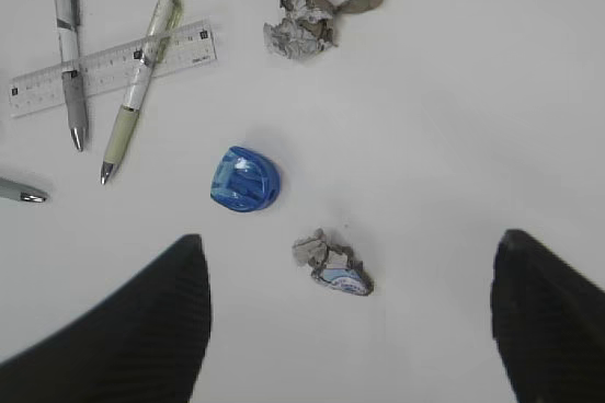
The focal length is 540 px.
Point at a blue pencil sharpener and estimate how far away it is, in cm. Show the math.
Location: (247, 180)
Edges: (216, 169), (277, 195)
Size in the image = √((277 - 216)² + (195 - 169)²) = 66 px
Actual size ≈ 4.2 cm
Distance from the camera = focal length × actual size / size in the image = 540 × 4.2 / 66 = 34.4 cm
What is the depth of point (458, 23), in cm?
32.0
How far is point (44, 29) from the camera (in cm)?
39.4
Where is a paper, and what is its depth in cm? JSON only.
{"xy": [303, 34], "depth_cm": 33.4}
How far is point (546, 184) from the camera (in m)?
0.302
